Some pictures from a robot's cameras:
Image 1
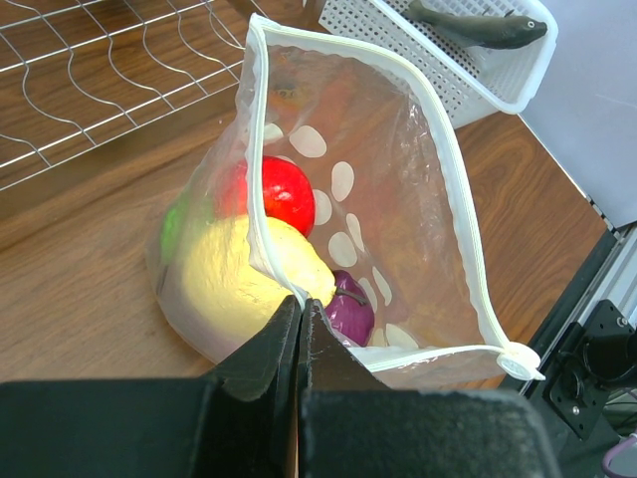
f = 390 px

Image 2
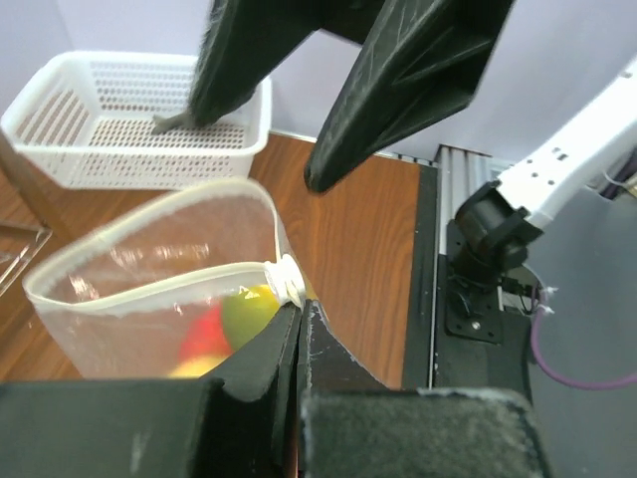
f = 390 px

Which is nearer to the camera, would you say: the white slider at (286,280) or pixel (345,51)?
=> The white slider at (286,280)
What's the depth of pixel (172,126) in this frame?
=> Around 68 cm
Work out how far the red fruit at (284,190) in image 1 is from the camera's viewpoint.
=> Around 27 cm
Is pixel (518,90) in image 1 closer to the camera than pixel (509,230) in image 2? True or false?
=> False
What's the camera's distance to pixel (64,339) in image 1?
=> Around 31 cm
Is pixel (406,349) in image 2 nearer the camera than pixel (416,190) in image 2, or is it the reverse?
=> Pixel (406,349) in image 2
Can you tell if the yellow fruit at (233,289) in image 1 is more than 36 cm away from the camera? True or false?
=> False
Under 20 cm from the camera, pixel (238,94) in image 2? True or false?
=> True
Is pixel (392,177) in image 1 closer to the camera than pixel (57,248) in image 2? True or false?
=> True
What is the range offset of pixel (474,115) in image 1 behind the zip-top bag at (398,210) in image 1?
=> Around 24 cm
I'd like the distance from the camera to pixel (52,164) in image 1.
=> Around 35 cm
